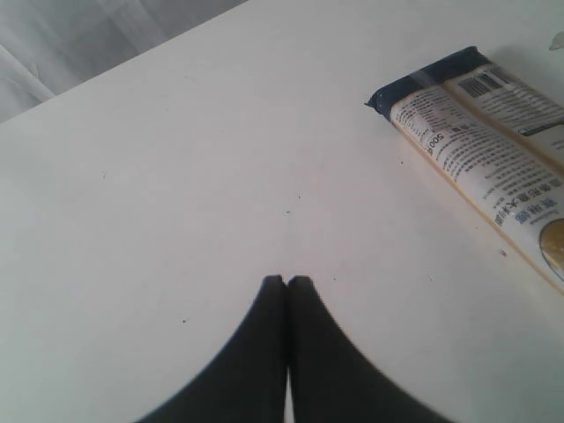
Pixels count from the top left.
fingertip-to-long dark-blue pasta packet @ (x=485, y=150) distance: 18.3 centimetres
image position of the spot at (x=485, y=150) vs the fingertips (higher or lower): higher
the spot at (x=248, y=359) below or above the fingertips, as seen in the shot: below
